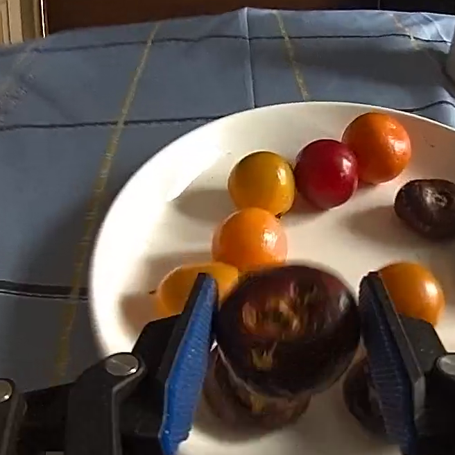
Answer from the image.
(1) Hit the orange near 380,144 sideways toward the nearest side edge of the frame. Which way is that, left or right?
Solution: right
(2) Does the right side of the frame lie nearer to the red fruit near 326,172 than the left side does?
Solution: yes
